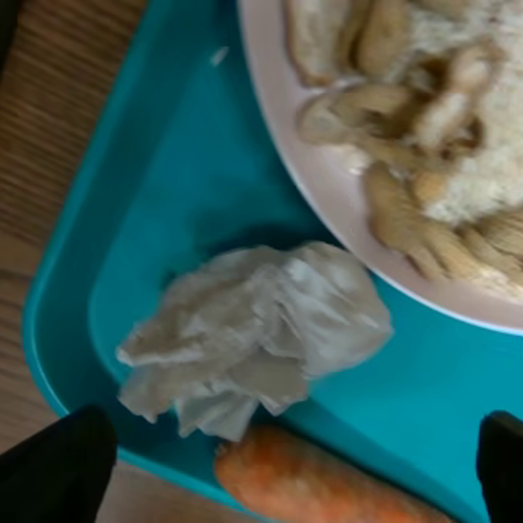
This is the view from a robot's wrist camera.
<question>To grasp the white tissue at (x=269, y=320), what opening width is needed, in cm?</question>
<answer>It's about 4.4 centimetres across.</answer>
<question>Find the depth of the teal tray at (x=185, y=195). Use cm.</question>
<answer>14.4 centimetres, roughly.</answer>
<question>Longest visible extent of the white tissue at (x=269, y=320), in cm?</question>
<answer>Roughly 7.2 centimetres.</answer>
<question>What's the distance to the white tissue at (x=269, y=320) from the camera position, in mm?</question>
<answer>The camera is 121 millimetres from the white tissue at (x=269, y=320).</answer>
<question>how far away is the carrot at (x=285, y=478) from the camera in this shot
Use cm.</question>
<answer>It's roughly 15.2 centimetres from the lens.</answer>
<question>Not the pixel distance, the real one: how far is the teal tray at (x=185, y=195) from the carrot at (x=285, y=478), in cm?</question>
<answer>Around 9.5 centimetres.</answer>
